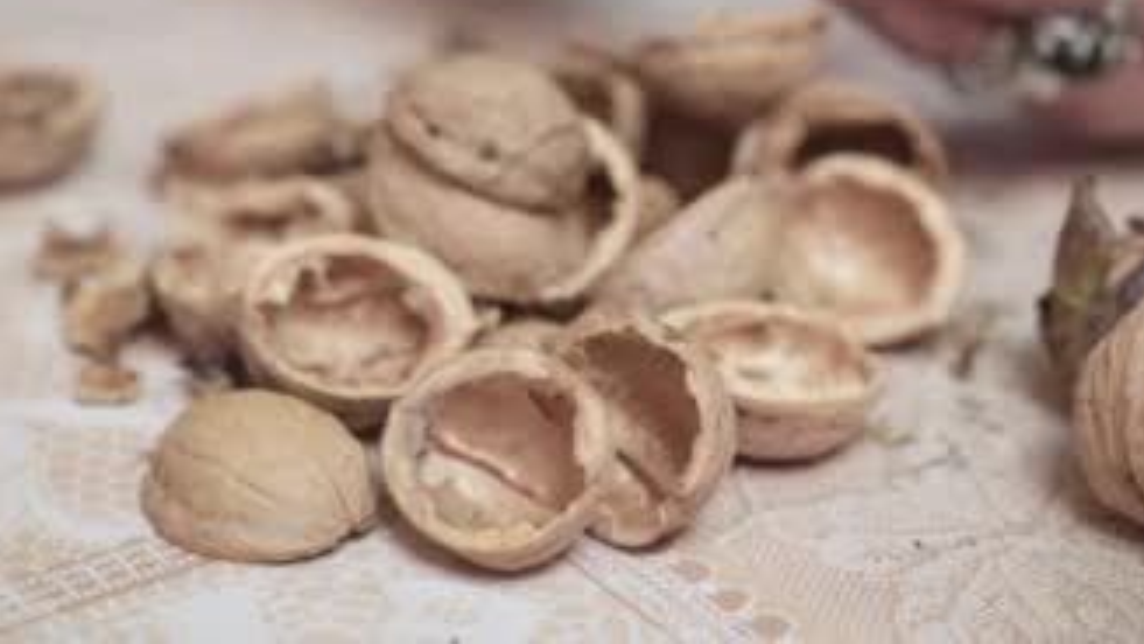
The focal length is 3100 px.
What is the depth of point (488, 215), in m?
0.49
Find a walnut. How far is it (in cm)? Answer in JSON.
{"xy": [509, 229], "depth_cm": 48.8}
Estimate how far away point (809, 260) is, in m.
0.51
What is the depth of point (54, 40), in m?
0.61
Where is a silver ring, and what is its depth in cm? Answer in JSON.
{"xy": [1061, 43], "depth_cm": 54.4}
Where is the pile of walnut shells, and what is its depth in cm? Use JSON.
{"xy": [512, 292], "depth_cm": 48.7}
